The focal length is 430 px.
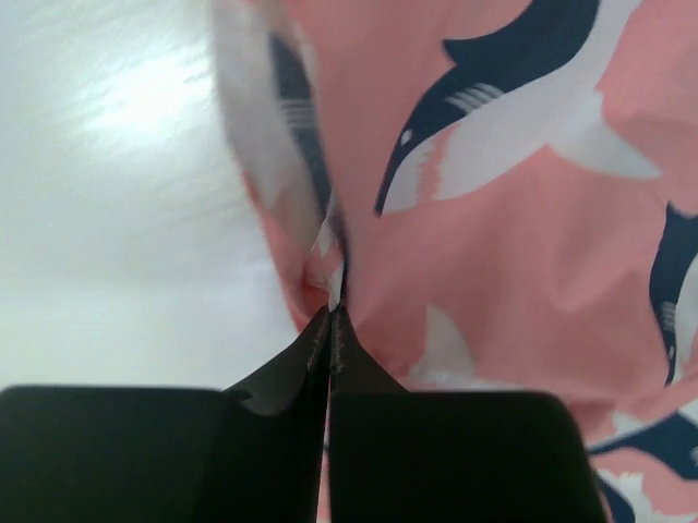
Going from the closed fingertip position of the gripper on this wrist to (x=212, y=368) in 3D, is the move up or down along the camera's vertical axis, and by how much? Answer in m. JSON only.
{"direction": "down", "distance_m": 0.029}

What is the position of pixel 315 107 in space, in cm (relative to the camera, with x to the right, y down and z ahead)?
(-1.0, -5.0, 13.5)

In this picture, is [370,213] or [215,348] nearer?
[370,213]

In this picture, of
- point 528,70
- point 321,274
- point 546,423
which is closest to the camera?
point 546,423

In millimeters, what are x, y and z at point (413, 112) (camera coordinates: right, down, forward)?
(21, -49, 136)

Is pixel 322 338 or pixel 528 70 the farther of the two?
pixel 528 70

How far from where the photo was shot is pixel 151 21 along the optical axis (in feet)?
0.395

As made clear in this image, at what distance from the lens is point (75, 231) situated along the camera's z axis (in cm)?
15.1

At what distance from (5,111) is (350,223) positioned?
112mm

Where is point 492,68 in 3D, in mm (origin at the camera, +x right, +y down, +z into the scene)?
(44, -61, 131)

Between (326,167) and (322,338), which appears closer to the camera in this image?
(322,338)

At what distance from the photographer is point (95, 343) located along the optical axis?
177 mm

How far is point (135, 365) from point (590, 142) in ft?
0.655

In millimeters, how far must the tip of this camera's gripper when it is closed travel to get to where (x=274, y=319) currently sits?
39

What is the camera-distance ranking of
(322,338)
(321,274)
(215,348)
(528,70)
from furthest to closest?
(215,348), (321,274), (528,70), (322,338)

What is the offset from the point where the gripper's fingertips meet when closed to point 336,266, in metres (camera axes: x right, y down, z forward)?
(0.001, -0.016, 0.009)

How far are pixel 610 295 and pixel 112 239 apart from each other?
7.64 inches

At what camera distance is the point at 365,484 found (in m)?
0.030

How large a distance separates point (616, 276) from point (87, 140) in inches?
7.82

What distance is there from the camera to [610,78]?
0.138 meters

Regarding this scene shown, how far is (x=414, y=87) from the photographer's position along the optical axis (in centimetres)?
13.2

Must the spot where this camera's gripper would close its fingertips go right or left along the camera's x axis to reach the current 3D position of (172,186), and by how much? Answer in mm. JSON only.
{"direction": "left", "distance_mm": 54}

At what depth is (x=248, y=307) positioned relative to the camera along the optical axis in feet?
0.572

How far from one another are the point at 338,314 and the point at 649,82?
12.6 cm

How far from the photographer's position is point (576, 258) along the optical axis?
0.164 meters

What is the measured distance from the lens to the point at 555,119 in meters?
0.141

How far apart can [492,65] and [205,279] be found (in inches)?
4.93
